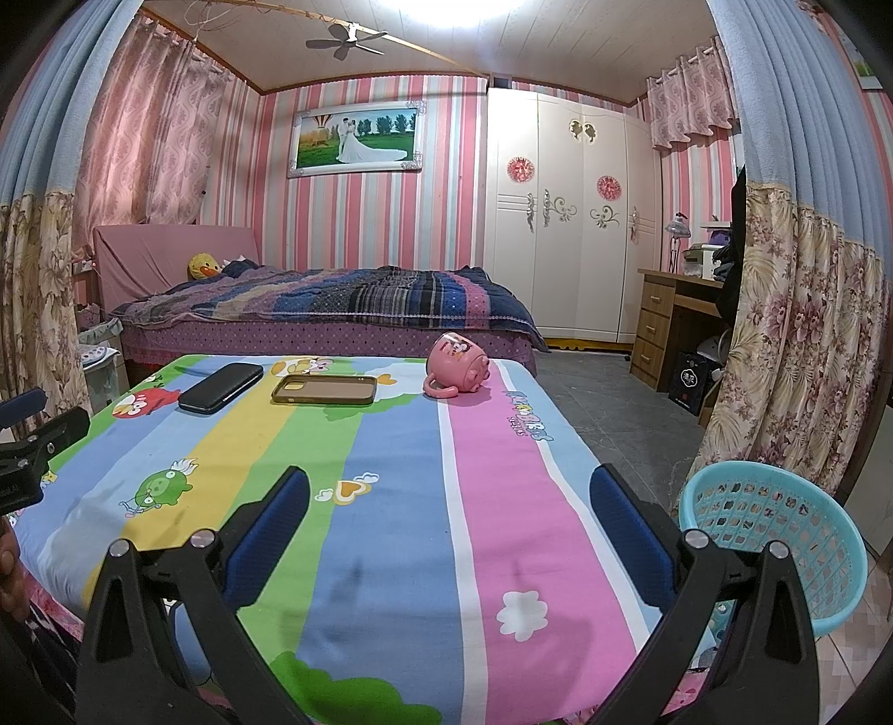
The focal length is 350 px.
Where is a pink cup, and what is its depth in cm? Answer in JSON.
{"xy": [457, 366], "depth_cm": 48.3}
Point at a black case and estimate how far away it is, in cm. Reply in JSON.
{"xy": [234, 378], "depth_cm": 46.8}
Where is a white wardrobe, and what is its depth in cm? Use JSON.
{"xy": [572, 172], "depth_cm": 230.8}
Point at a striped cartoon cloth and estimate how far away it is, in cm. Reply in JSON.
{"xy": [451, 580], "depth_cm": 20.1}
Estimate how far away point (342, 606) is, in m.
0.17
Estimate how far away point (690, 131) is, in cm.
161.6
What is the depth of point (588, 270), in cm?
254.0
